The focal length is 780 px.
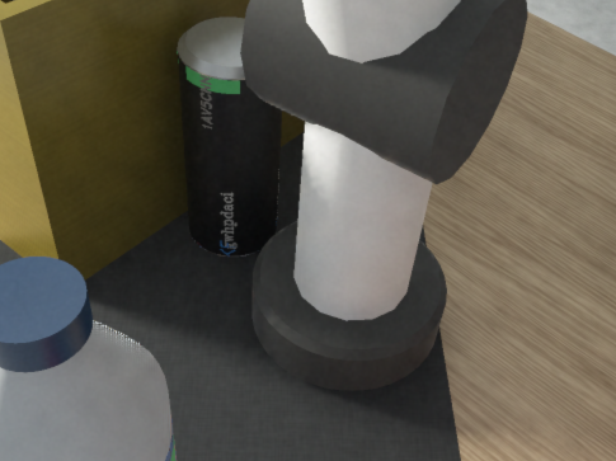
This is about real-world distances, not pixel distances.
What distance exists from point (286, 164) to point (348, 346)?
183 mm

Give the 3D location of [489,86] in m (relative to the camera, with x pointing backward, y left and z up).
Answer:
(-0.314, -0.074, 0.058)

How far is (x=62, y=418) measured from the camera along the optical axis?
0.224 m

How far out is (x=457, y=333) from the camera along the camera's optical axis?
1.450 feet

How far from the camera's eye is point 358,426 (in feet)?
1.300

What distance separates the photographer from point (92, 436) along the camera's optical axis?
0.754 ft

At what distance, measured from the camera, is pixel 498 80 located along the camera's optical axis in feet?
1.056

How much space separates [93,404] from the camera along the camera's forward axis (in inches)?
9.00

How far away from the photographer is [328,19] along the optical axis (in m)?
0.274

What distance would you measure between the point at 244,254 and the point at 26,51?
0.174 m

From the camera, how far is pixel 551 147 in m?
0.568

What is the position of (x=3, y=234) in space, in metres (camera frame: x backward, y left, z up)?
(-0.463, 0.174, -0.002)

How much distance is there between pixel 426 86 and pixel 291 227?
0.184m
